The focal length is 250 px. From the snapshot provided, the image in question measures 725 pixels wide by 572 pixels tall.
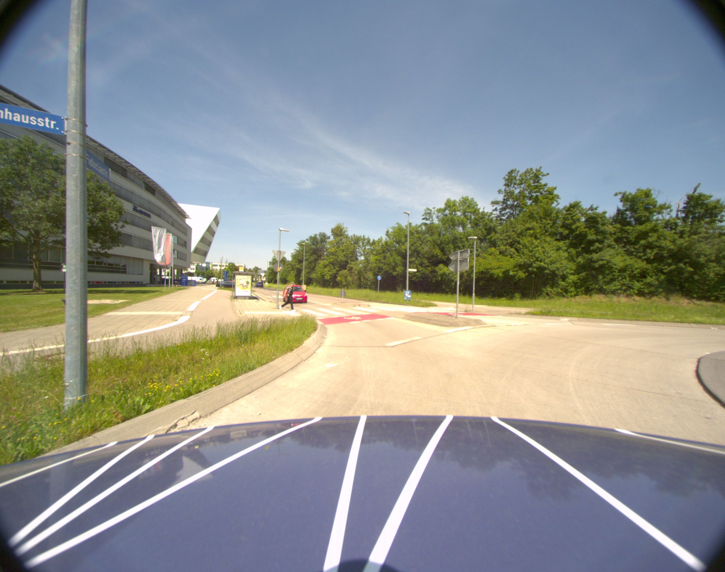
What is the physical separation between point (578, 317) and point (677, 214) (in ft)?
62.0

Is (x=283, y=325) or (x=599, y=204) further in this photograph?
(x=599, y=204)

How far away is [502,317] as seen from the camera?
50.7 ft

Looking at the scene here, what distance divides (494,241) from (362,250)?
34.8 metres

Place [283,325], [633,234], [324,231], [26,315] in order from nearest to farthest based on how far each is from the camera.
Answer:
[283,325], [26,315], [633,234], [324,231]

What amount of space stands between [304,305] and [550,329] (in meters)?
16.2

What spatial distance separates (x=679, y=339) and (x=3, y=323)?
22.2 metres

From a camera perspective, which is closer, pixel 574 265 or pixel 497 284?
pixel 574 265

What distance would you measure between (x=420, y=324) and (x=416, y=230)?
99.8 ft

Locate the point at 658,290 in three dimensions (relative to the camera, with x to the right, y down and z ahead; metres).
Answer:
(23.93, 0.12, 20.72)

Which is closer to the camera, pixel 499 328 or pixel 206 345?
pixel 206 345

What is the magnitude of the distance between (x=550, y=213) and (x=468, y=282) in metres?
10.7

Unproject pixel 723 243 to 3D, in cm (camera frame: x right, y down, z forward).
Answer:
(2795, -351, 1979)

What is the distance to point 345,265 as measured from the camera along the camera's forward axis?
61.9 metres

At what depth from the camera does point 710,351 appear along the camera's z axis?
22.5 ft

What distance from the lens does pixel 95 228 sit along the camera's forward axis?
64.1 feet

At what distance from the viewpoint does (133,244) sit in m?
39.1

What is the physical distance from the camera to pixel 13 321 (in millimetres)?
8410

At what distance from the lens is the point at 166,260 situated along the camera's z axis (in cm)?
3181

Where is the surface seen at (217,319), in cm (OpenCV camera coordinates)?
(-635, 134, 1101)

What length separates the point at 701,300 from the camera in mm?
19580

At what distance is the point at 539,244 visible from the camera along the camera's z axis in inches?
951

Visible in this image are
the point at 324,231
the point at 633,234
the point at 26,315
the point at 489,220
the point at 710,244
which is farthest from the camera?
the point at 324,231
